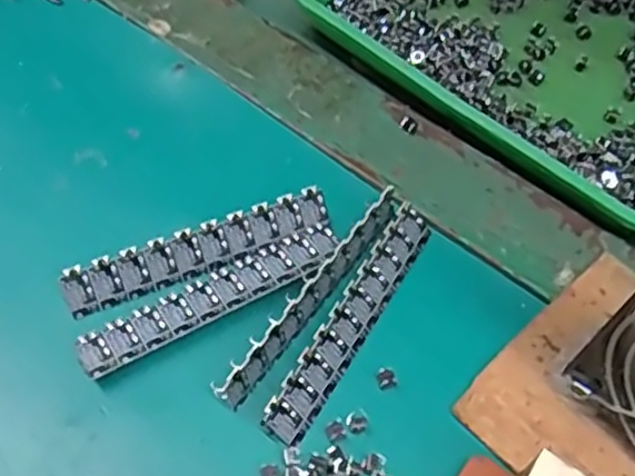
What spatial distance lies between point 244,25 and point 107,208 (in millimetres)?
123

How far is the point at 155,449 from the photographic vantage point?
259mm

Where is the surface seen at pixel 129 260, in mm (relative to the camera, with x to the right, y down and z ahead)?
(-73, 9, 287)

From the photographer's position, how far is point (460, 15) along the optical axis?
39.0 centimetres

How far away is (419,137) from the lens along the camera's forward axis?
0.345 meters

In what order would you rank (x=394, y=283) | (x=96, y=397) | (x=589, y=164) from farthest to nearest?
1. (x=589, y=164)
2. (x=394, y=283)
3. (x=96, y=397)

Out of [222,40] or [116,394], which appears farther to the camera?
[222,40]

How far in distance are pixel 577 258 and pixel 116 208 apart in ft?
0.635

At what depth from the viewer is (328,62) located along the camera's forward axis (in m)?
0.365

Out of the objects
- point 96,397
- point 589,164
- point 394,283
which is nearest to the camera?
point 96,397

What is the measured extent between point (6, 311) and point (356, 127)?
0.170 metres

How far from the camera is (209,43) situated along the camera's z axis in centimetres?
36.4

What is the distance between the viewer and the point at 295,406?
0.868 feet

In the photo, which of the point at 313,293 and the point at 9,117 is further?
the point at 9,117

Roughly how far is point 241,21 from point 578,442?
248 mm

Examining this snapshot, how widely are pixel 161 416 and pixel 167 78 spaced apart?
16.4cm

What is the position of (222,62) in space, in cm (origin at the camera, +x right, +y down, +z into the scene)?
(-4.6, -8.4, 36.0)

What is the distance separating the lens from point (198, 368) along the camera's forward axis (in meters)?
0.272

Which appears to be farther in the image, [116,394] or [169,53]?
[169,53]

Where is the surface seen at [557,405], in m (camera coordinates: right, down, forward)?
(0.087, 0.061, 0.277)

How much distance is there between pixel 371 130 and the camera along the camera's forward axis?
34.4 cm

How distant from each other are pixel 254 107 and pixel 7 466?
185 mm

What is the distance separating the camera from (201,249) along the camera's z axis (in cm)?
29.6
